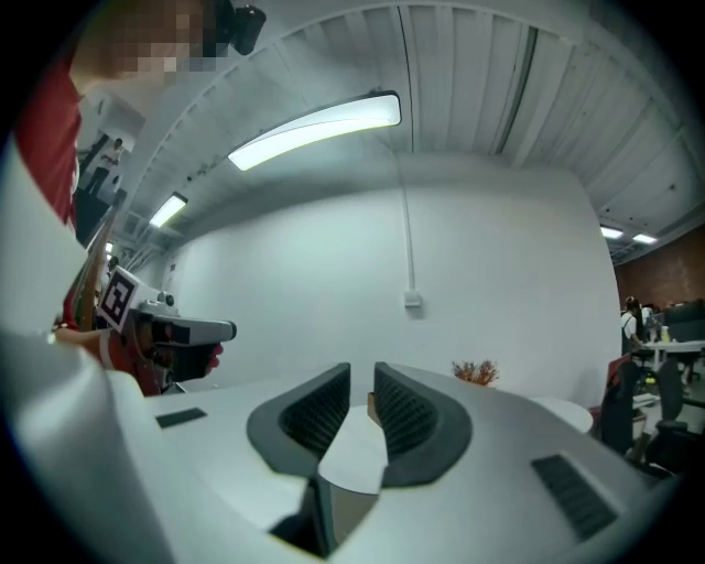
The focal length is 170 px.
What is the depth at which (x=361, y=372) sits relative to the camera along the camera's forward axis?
36.27 inches

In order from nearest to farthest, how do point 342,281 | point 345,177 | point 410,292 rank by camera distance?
point 410,292 → point 342,281 → point 345,177

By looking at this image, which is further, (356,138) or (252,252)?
(252,252)

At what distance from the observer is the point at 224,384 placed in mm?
1145

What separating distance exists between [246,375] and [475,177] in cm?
245.8

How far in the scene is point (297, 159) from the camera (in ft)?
4.41

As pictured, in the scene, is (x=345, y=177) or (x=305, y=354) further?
(x=345, y=177)

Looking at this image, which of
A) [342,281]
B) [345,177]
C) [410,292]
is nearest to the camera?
[410,292]

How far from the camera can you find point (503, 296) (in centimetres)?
81.1

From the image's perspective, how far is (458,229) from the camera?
0.98 metres

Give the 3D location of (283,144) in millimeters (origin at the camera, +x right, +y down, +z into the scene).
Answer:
(-473, -884, 848)

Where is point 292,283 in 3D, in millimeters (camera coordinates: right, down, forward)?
(-482, 22, 1199)

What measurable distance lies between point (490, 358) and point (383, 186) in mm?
1401

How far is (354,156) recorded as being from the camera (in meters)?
1.34

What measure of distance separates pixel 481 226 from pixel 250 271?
188.1 centimetres

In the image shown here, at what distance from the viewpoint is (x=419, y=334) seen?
899 millimetres

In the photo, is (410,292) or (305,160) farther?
(305,160)

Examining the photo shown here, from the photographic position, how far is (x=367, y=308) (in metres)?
1.01

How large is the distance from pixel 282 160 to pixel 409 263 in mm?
1542

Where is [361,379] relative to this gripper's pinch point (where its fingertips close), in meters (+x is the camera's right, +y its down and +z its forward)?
(0.039, 0.540, 0.804)

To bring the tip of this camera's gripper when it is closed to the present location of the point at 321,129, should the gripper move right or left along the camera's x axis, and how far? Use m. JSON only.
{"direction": "left", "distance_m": 0.203}

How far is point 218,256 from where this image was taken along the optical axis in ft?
5.15

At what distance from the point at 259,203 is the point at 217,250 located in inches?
29.66

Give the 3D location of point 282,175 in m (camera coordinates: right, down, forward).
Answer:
(-0.800, -1.137, 1.532)

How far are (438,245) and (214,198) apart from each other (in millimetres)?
2706

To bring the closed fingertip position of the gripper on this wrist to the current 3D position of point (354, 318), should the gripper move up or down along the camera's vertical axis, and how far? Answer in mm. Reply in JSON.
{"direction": "down", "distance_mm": 185}

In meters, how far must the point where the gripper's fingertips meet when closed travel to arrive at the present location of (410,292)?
0.88
